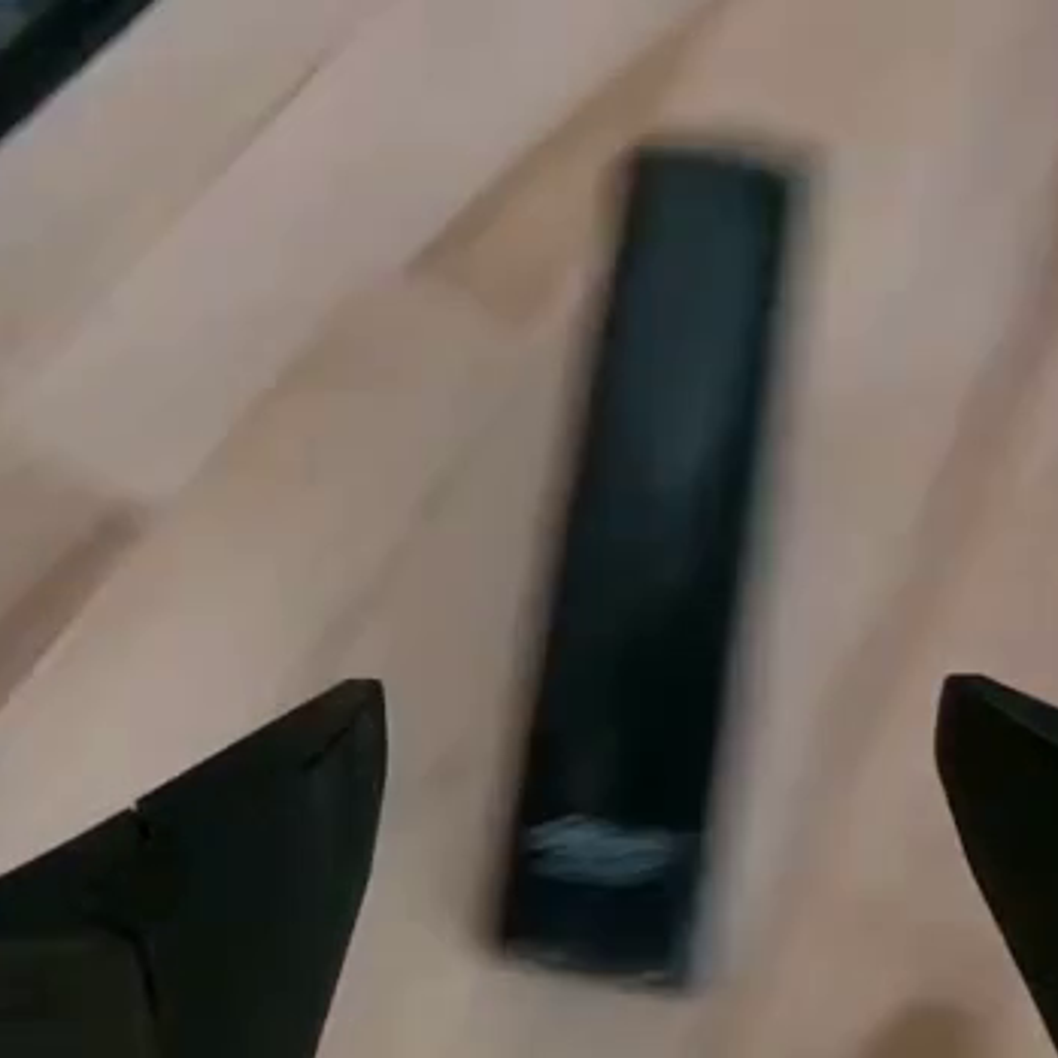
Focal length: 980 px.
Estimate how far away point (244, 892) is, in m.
0.070
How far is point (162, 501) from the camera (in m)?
0.195
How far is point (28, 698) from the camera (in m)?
0.178
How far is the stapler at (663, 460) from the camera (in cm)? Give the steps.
Physical size: about 12.3 cm
Edge pixels: (590, 974), (708, 148)
Size in pixels = sqrt((708 - 590)^2 + (974 - 148)^2) = 834 px
Depth = focal length * physical size / size in pixels = 980 * 12.3 / 834 = 14.5 cm
